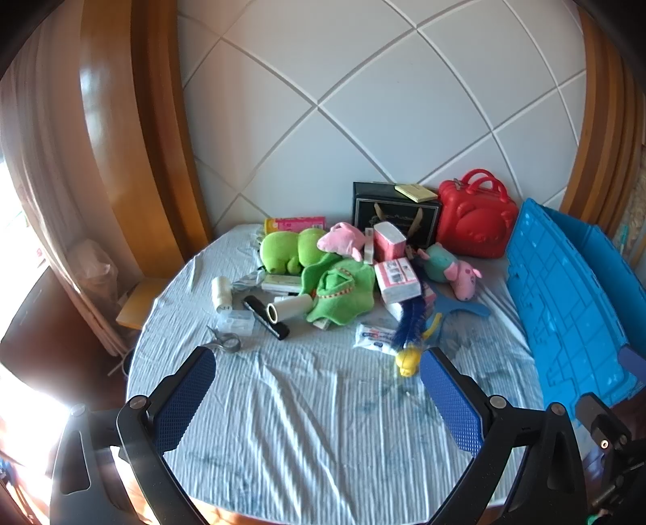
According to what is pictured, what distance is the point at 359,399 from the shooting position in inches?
17.87

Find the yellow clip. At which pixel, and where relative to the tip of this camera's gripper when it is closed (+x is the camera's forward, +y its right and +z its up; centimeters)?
(408, 362), offset (33.2, 18.2, -13.9)

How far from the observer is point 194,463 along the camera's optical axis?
337mm

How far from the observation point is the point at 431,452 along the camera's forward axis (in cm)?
35.5

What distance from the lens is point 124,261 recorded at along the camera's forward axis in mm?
1089

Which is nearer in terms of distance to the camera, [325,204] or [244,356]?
[244,356]

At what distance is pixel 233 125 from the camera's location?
27.12 inches

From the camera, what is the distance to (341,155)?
74.8 centimetres

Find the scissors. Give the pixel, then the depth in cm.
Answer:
(225, 342), 55.2 cm

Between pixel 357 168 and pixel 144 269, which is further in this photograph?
pixel 144 269

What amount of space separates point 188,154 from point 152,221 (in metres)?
0.304

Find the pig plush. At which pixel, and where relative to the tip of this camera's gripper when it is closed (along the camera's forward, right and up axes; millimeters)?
[454,270], offset (498, 383, 51)

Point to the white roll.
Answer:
[290,307]

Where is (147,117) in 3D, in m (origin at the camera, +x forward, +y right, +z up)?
(0.540, -0.556, 0.513)

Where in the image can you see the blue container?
[565,299]

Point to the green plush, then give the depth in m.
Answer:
(285, 250), 0.684 m

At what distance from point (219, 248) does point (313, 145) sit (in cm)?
47.6

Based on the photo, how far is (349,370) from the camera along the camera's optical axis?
1.655 feet

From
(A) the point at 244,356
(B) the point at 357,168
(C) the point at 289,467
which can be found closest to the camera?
(C) the point at 289,467

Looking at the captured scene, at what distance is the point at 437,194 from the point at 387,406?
0.672 meters

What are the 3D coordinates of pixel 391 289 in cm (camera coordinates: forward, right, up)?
(53.4, 16.1, -3.0)

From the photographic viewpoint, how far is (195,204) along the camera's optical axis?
786 millimetres

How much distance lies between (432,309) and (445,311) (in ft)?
0.128
